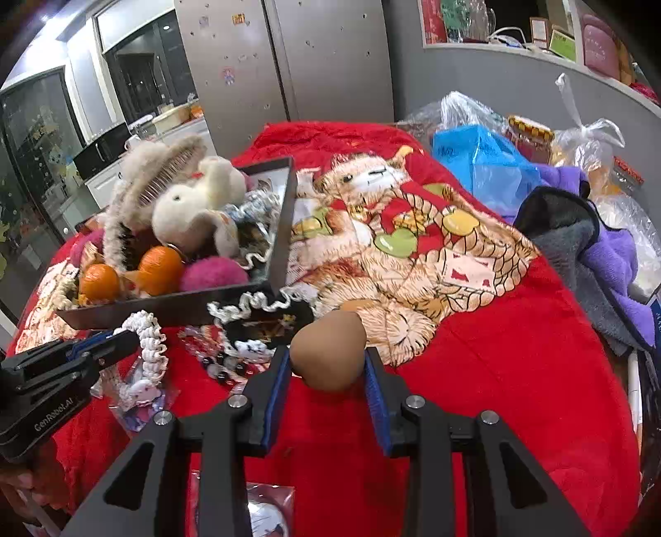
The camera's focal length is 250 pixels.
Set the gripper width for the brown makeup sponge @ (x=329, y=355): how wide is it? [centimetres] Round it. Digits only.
3
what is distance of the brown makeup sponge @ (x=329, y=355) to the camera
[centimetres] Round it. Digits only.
11
